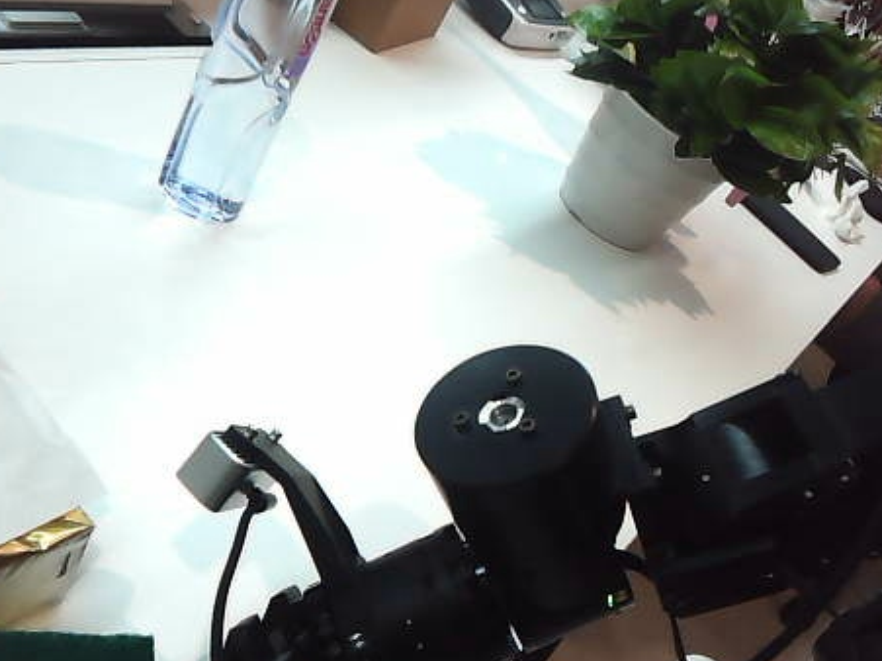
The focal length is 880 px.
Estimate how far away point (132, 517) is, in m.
0.44
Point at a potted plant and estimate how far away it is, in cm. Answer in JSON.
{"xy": [740, 90], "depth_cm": 75.1}
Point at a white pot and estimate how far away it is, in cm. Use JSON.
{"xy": [626, 188], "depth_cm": 86.9}
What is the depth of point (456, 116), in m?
0.96
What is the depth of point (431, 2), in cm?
100.2
